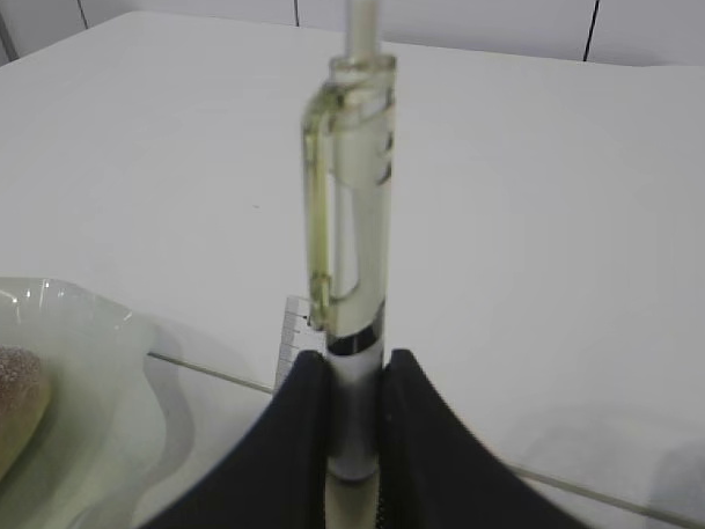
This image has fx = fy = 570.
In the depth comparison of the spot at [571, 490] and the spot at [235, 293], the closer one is the spot at [571, 490].
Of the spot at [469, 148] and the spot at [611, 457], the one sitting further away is the spot at [469, 148].
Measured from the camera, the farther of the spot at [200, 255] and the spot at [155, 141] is the spot at [155, 141].
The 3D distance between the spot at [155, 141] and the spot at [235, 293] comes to 9.9 inches.
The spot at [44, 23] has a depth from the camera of 39.8 inches.
